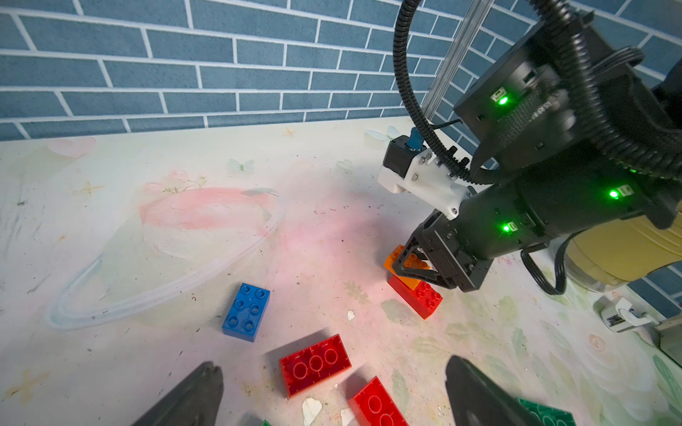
For the fingers to point straight at the black ribbed hose seen at (x=458, y=169), how much horizontal and vertical travel is needed in centimeters? A rough figure will do. Just the number. Count right and down as positive.
Answer: [10, -4]
If the gripper moves 8 cm in the direction it points, is it still short of the black ribbed hose seen at (x=458, y=169), or not?
Answer: Yes.
